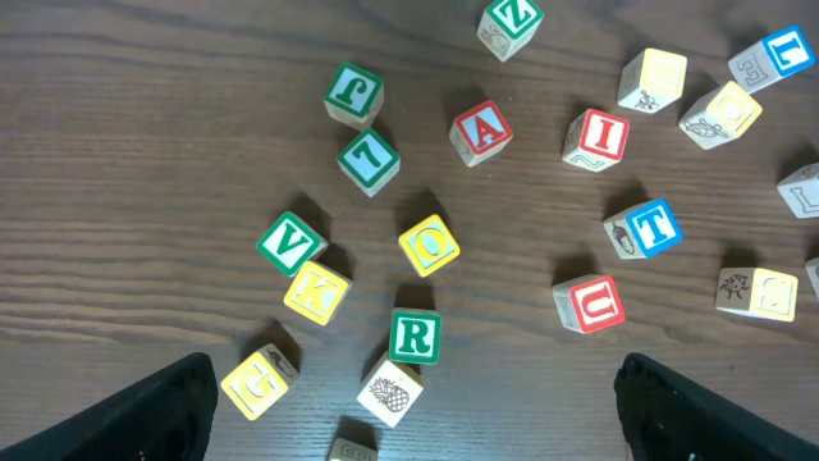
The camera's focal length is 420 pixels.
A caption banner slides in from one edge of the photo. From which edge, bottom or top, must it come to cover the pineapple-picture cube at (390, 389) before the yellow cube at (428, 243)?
Bottom.

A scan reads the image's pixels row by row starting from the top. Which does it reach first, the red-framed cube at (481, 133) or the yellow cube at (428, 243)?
The red-framed cube.

